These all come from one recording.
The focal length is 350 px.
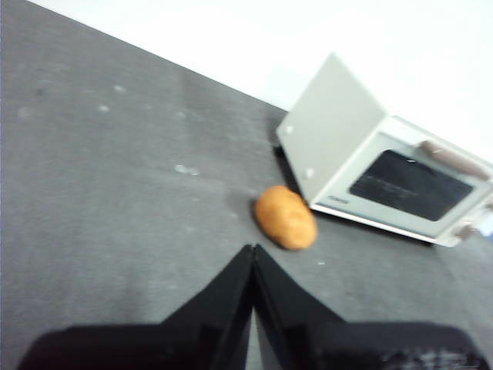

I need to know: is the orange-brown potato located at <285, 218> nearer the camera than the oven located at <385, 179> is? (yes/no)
Yes
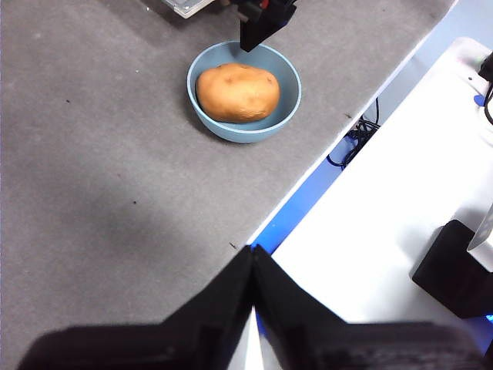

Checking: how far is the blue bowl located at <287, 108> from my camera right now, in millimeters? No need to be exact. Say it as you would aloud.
Three hundred eighty-one millimetres
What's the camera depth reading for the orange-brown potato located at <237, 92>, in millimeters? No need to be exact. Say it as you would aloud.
Three hundred seventy-one millimetres
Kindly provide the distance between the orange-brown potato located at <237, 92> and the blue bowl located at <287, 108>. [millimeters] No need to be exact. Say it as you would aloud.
Fifty-eight millimetres
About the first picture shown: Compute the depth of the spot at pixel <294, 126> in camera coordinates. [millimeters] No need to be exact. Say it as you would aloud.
Six hundred ten millimetres
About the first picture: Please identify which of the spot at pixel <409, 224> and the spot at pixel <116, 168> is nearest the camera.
The spot at pixel <116, 168>
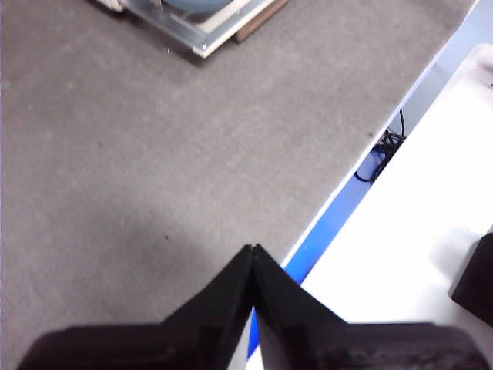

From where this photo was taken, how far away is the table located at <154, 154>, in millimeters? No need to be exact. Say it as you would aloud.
Four hundred eighteen millimetres
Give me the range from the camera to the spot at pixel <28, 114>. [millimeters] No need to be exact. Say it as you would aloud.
Four hundred forty-one millimetres
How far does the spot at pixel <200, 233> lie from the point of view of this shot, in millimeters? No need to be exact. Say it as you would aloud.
Three hundred seventy-five millimetres
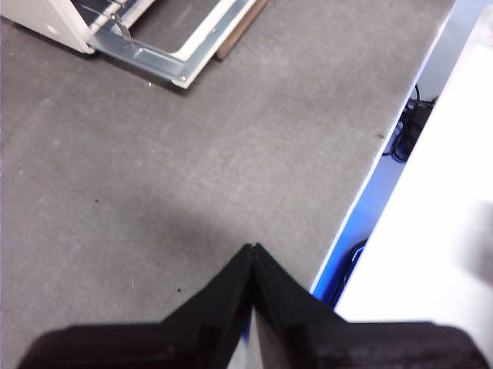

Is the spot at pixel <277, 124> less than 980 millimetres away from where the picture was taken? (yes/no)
Yes
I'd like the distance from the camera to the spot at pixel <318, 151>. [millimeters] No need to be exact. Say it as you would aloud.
Three hundred ninety-two millimetres
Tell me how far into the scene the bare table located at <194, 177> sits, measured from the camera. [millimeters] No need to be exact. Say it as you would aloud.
Three hundred ninety-eight millimetres
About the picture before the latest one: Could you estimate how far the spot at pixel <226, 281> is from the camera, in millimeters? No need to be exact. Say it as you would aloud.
Ninety-nine millimetres
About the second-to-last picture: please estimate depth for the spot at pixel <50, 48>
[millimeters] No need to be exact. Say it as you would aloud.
Four hundred ninety millimetres
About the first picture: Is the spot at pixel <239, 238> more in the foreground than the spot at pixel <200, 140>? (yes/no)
Yes
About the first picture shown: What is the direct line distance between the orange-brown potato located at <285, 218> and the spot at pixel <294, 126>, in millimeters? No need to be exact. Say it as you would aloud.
Two hundred twenty-six millimetres
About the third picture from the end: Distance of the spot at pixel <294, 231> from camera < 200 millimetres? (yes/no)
No
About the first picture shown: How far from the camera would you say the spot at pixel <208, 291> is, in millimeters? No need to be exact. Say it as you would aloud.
Ninety-three millimetres
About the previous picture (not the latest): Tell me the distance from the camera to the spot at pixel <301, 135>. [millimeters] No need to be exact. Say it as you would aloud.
Four hundred thirty-three millimetres
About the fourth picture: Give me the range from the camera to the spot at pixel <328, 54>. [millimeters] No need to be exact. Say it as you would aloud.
Four hundred forty-four millimetres
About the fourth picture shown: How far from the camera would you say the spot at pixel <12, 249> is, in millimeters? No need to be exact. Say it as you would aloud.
Three hundred ninety-one millimetres
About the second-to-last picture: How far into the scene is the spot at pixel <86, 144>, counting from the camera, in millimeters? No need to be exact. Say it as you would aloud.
Four hundred twenty-two millimetres
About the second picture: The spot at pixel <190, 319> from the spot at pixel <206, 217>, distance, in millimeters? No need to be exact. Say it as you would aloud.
Two hundred eighty-four millimetres
